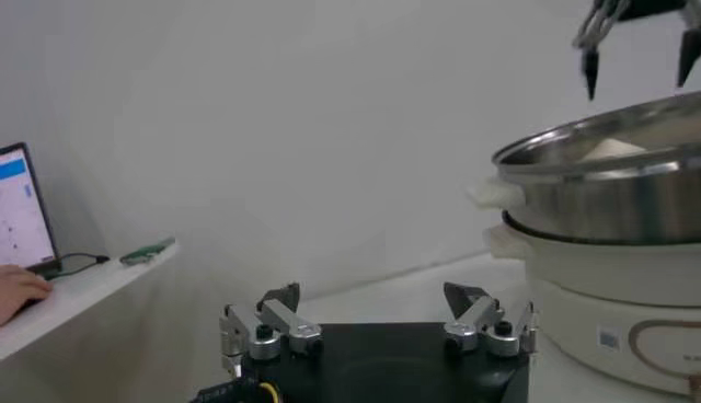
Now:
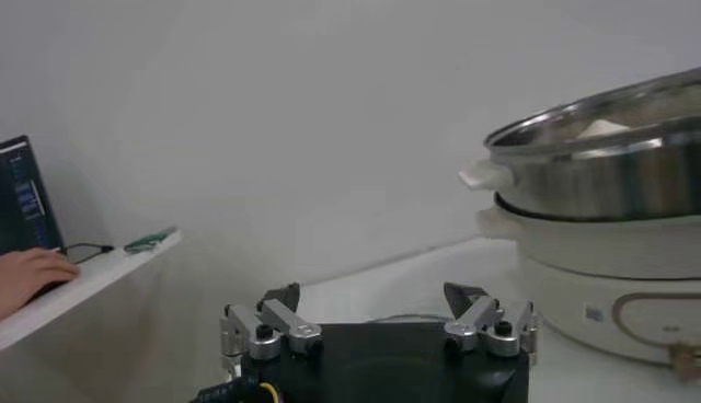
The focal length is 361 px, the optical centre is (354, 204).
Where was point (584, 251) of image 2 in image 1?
[597, 274]
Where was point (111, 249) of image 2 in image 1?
[106, 259]
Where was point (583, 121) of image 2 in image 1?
[593, 139]
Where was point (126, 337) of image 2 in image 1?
[120, 350]
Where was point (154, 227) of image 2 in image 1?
[152, 238]
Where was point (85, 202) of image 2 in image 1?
[83, 210]
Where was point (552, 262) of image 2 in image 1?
[563, 284]
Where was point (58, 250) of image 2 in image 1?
[52, 260]
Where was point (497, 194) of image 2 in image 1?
[506, 213]
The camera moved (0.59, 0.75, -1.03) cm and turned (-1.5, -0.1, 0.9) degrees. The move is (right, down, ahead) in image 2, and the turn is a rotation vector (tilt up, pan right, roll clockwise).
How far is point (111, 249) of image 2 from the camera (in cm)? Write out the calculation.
In image 1: (106, 259)
Lens distortion: small
Corrected for the turn = (106, 259) rotated by (1.5, 0.1, -0.9) degrees = (109, 253)
Shift in y = 253 - 249 = 4 px, too small to triangulate
Depth by eye ≈ 71.0 cm
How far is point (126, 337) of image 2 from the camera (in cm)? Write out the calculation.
In image 1: (120, 350)
Lens distortion: small
Corrected for the turn = (120, 350) rotated by (1.5, 0.1, -0.9) degrees = (126, 343)
Shift in y = 343 - 337 = 6 px, too small to triangulate
Depth by eye ≈ 83.4 cm
